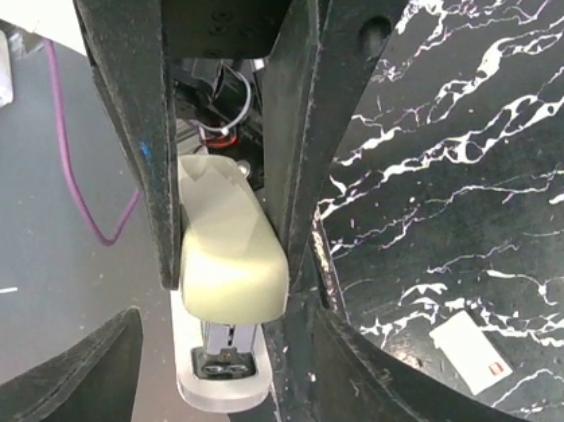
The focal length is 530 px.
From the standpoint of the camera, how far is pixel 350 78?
133 millimetres

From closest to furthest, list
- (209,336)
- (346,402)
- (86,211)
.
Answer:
(346,402) → (209,336) → (86,211)

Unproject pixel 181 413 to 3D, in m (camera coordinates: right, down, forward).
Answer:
(-0.100, 0.201, 0.505)

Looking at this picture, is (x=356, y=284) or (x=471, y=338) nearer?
(x=471, y=338)

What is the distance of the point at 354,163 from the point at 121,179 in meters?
0.282

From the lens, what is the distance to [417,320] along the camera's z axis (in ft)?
1.421

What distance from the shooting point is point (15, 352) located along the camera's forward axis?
0.628 m

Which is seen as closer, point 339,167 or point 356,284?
point 356,284

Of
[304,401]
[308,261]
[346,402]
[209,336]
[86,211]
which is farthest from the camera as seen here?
[86,211]

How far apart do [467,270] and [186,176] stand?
12.22 inches

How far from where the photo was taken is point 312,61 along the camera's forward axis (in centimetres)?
12.9

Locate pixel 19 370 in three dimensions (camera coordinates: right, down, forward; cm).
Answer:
(-32.9, 19.9, 61.9)

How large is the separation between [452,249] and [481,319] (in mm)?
59

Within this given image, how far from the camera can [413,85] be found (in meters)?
0.485

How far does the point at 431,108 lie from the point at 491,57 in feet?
0.199

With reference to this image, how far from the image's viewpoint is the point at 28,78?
74.3cm

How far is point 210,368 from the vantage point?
6.42 inches

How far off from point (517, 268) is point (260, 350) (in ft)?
0.981

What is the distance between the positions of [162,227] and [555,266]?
0.350 m

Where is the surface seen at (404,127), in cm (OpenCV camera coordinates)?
(10.6, -7.3, 47.9)

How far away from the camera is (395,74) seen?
0.496m

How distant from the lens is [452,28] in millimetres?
483
